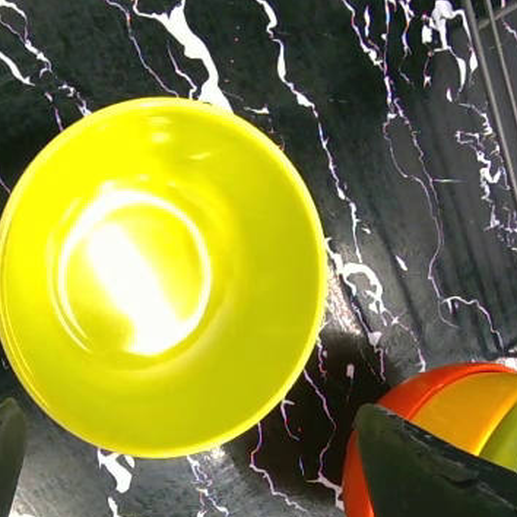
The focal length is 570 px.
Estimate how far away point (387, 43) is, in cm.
25.9
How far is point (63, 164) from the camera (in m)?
0.17
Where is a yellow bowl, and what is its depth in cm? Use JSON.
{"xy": [158, 270], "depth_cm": 22.2}
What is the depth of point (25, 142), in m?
0.20
